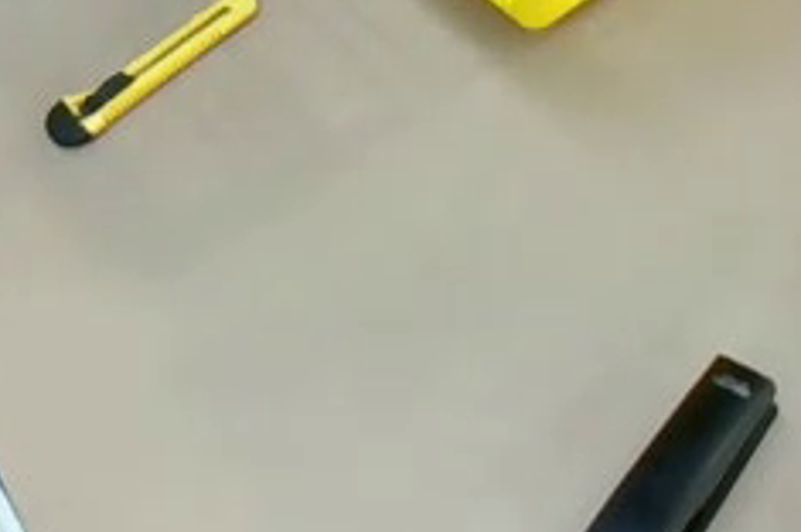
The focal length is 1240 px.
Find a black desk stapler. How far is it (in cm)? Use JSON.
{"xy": [659, 509], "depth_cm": 46.4}
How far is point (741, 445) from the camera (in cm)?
48.1
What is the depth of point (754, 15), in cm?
64.7
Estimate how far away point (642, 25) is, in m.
0.656
